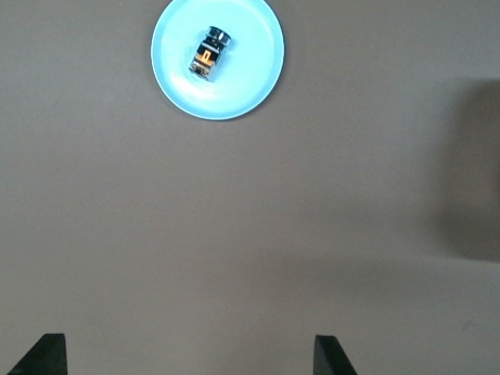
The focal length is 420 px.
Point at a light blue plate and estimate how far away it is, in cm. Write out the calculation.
Location: (246, 73)
Opposite edges: (151, 51), (283, 51)
Apparent span = 283 − 151 = 132 px
True span ≈ 18.5 cm
Depth = focal length × true span / apparent span = 420 × 18.5 / 132 = 58.9 cm
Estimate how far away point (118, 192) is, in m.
0.642
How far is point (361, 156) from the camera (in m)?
0.606
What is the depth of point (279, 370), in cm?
66.5
